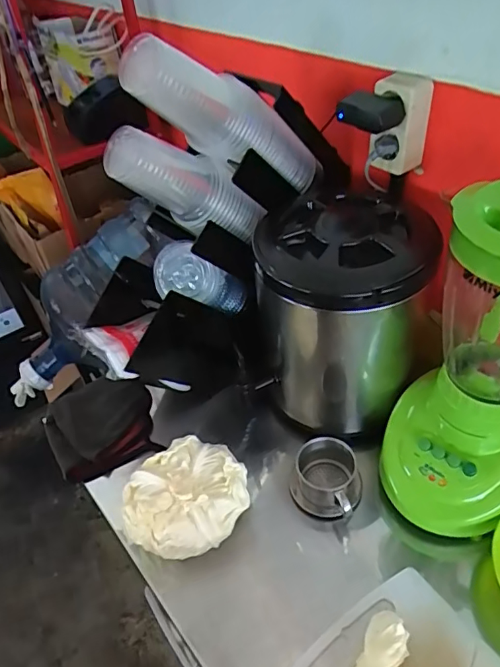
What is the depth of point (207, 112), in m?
0.57
